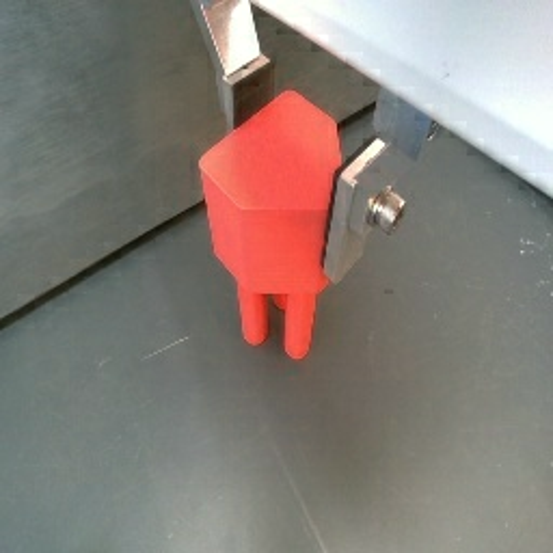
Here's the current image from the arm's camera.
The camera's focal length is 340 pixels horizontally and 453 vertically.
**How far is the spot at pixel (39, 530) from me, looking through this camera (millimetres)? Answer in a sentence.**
Looking through the camera, the spot at pixel (39, 530) is about 164 millimetres away.

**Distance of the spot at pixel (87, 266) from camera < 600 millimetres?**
Yes

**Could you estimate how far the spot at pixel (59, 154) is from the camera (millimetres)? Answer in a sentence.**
The spot at pixel (59, 154) is at a depth of 214 millimetres.

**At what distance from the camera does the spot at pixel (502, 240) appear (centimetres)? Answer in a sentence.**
Seen from the camera, the spot at pixel (502, 240) lies at a depth of 24.0 centimetres.

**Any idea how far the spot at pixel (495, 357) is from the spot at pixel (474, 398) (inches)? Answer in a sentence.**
Taking depth into account, the spot at pixel (495, 357) and the spot at pixel (474, 398) are 1.1 inches apart.

